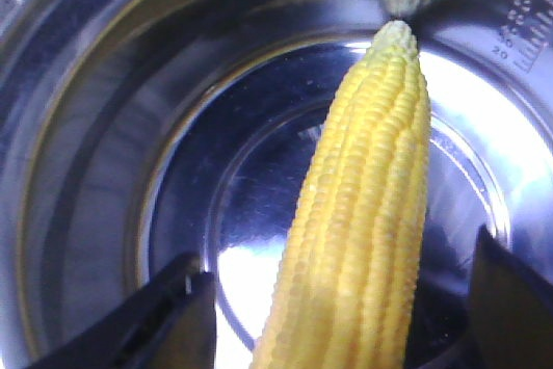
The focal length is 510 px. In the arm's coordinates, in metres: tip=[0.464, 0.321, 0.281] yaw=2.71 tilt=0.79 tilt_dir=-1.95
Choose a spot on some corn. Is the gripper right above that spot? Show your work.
Corn: pixel (331, 344)
Where the gripper would land: (351, 310)
Offset right in the image ≈ -0.007 m
Offset up in the image ≈ -0.010 m
Image right, in the arm's axes = (cos(yaw), sin(yaw)) = (cos(2.71), sin(2.71)) = (-0.908, 0.418)
Image up, in the arm's axes = (-sin(yaw), cos(yaw)) = (-0.418, -0.908)
Move = offset right × image right + offset up × image up = -0.007 × (-0.908, 0.418) + (-0.010) × (-0.418, -0.908) = (0.011, 0.006) m
New position = tip + move = (0.464, 0.321) + (0.011, 0.006) = (0.475, 0.327) m
Length of the move = √(0.011² + 0.006²) = 0.013 m
Lined up (within 0.02 m)? 0.013 < 0.02, so yes
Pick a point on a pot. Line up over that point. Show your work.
Pot: pixel (174, 64)
Where the gripper would land: (351, 310)
Offset right in the image ≈ -0.069 m
Offset up in the image ≈ 0.099 m
Image right, in the arm's axes = (cos(yaw), sin(yaw)) = (cos(2.71), sin(2.71)) = (-0.908, 0.418)
Image up, in the arm's axes = (-sin(yaw), cos(yaw)) = (-0.418, -0.908)
Move = offset right × image right + offset up × image up = -0.069 × (-0.908, 0.418) + 0.099 × (-0.418, -0.908) = (0.021, -0.119) m
New position = tip + move = (0.464, 0.321) + (0.021, -0.119) = (0.485, 0.202) m
Length of the move = √(0.021² + (-0.119)²) = 0.121 m
Lined up before the move (within 0.02 m)? 0.121 ≥ 0.02, so no
